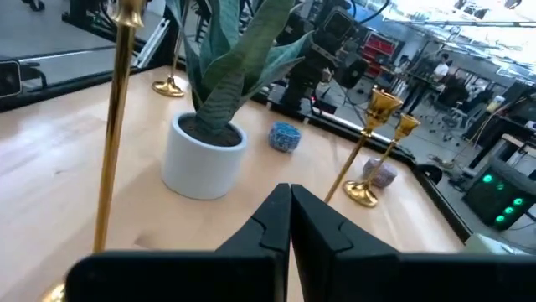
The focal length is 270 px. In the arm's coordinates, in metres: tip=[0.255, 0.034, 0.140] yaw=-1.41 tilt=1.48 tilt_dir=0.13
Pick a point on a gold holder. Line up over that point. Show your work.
Gold holder: pixel (358, 191)
Where the gripper would land: below the image
Error right in the image: about 0.215 m
Error up in the image: about 0.310 m
Image right, in the arm's axes = (cos(yaw), sin(yaw)) = (cos(-1.41), sin(-1.41)) = (0.160, -0.987)
Image up, in the arm's axes = (-sin(yaw), cos(yaw)) = (0.987, 0.160)
Move = error right * image right + error up * image up = 0.215 * (0.160, -0.987) + 0.310 * (0.987, 0.160) = (0.340, -0.163) m
Target = tip + move = (0.255, 0.034) + (0.340, -0.163) = (0.595, -0.129) m
Distance to move = sqrt(0.340^2 + (-0.163)^2) = 0.377 m
Lined up to begin with (within 0.02 m)? 0.377 >= 0.02, so no
